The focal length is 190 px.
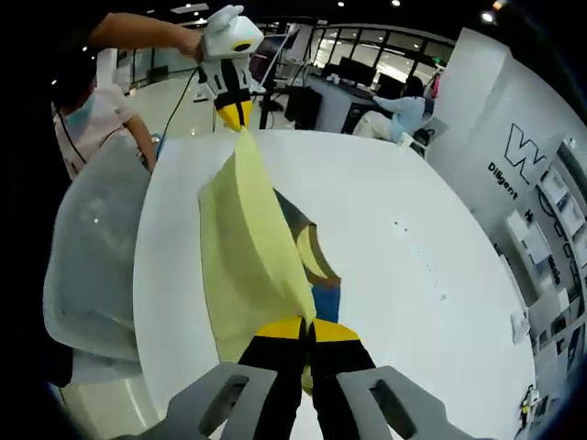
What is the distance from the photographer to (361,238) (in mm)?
401

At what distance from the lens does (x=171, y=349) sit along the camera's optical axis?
18.9cm

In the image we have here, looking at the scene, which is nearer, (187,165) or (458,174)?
(187,165)

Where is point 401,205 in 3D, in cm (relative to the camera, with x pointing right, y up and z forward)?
(28.4, 7.0, 51.8)

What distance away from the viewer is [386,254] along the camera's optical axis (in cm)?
39.0

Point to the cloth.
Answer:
[316,261]

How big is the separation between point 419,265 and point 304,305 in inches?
15.27

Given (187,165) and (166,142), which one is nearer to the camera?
(187,165)

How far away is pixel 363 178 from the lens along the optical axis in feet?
1.815

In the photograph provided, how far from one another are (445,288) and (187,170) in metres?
0.708

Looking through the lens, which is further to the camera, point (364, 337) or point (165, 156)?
point (165, 156)

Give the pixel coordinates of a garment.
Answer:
(248, 257)

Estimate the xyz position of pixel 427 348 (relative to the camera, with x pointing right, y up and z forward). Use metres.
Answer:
(0.241, -0.233, 0.269)

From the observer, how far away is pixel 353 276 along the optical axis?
339 millimetres

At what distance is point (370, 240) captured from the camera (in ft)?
1.324

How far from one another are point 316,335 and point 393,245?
0.382 m

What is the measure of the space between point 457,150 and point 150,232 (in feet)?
9.023

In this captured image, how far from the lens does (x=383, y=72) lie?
2.693 meters

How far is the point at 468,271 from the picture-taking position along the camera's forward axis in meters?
0.427
